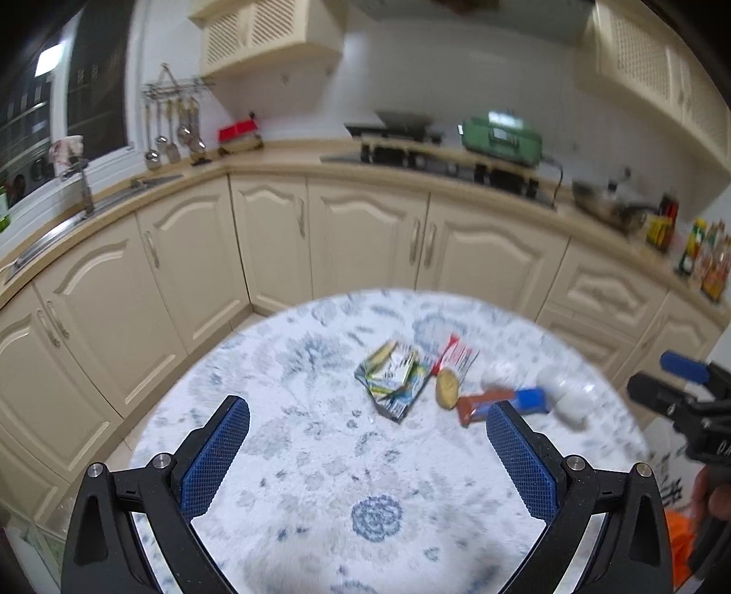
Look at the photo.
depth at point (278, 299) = 4.3 feet
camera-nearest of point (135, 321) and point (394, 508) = point (394, 508)
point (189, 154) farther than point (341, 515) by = 3.4 feet
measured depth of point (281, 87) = 4.0 feet
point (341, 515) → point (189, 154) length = 6.0 feet
